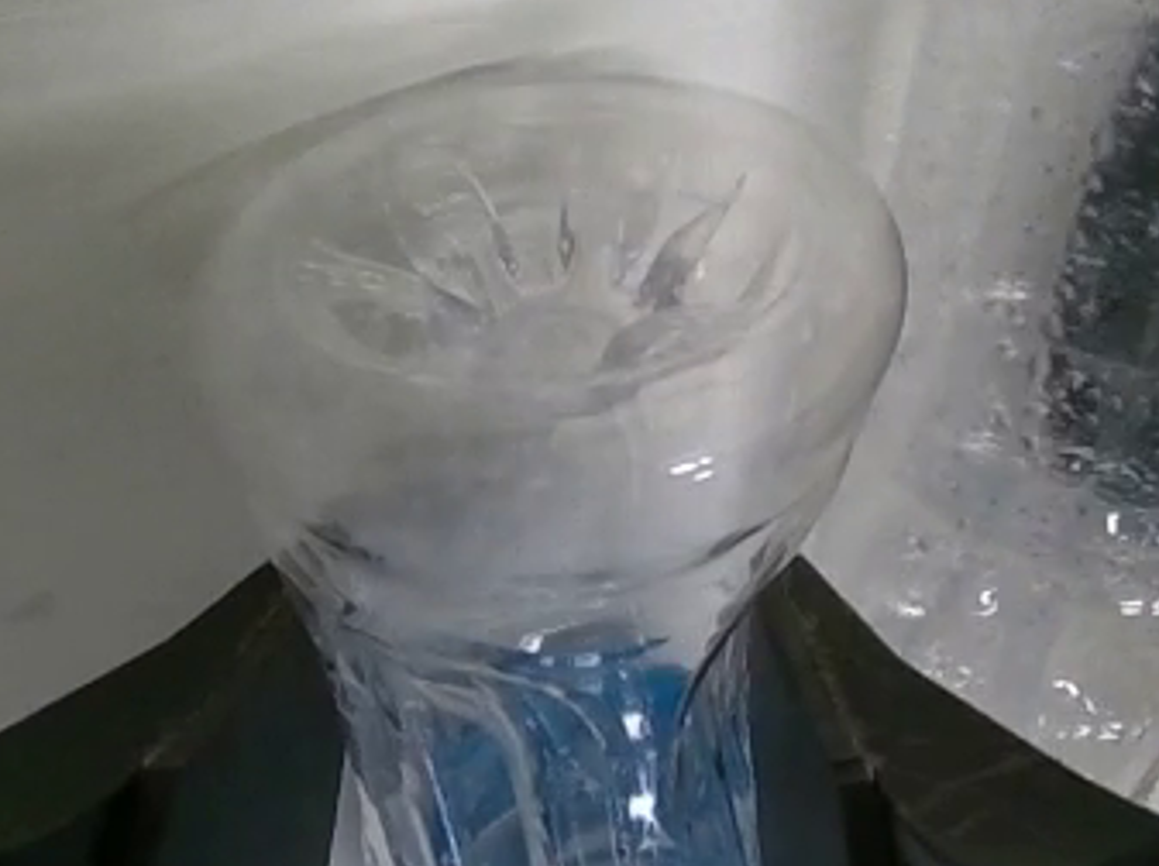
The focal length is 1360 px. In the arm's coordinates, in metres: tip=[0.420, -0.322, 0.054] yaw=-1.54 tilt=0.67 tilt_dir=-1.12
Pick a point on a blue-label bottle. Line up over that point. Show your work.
Blue-label bottle: at (551, 616)
Going straight down, the gripper lands at: (551, 573)
Error right in the picture: about -0.006 m
Error up in the picture: about 0.004 m
Picture right, in the arm's axes = (cos(yaw), sin(yaw)) = (cos(-1.54), sin(-1.54)) = (0.031, -1.000)
Picture up, in the arm's axes = (-sin(yaw), cos(yaw)) = (1.000, 0.031)
Move = error right * picture right + error up * picture up = -0.006 * (0.031, -1.000) + 0.004 * (1.000, 0.031) = (0.004, 0.006) m
Target = tip + move = (0.420, -0.322) + (0.004, 0.006) = (0.424, -0.316) m
Length of the move = sqrt(0.004^2 + 0.006^2) = 0.007 m
Already lined up (within 0.02 m)? 0.007 < 0.02, so yes
